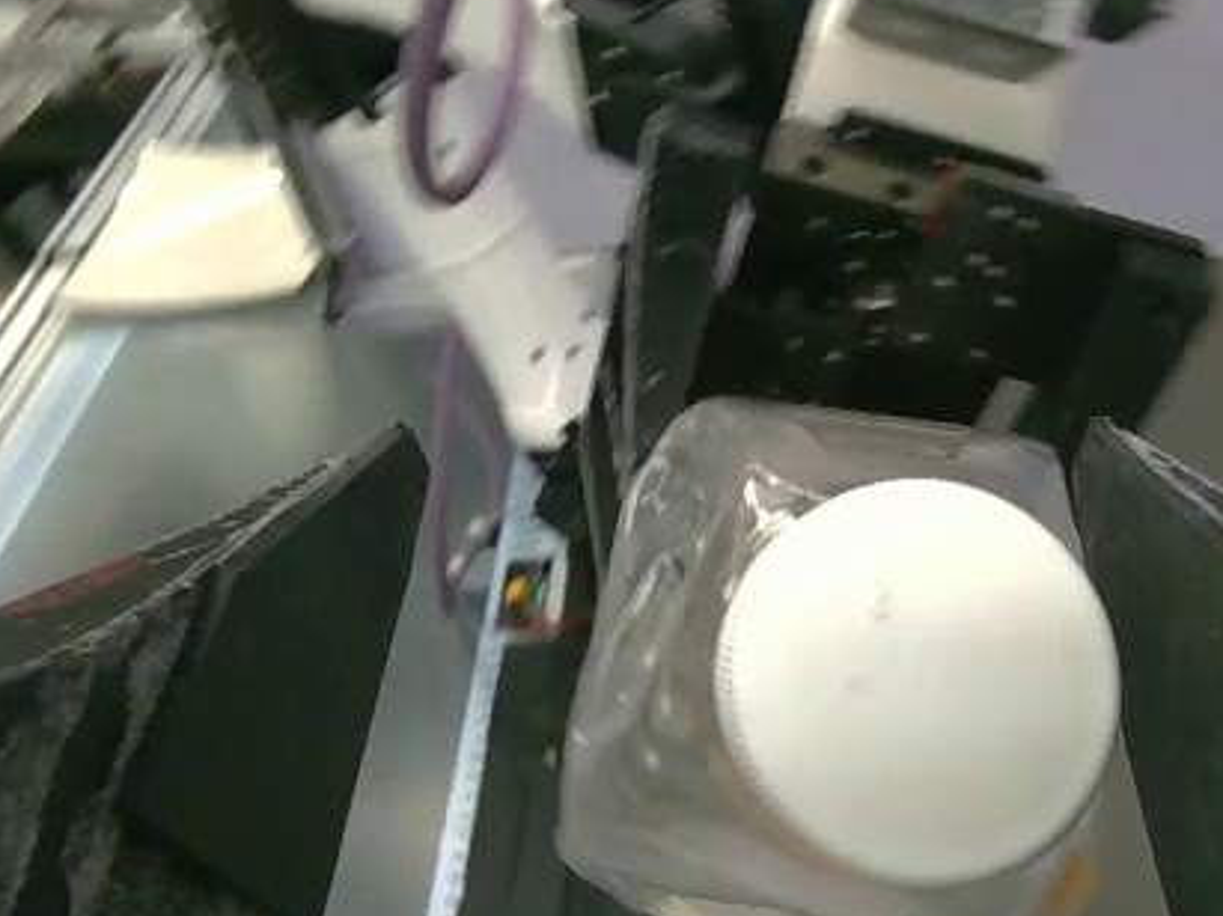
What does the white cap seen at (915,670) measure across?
The real width of the white cap seen at (915,670) is roughly 3.9 centimeters.
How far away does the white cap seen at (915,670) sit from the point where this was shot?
As far as I can tell, the white cap seen at (915,670) is 11.3 centimeters from the camera.
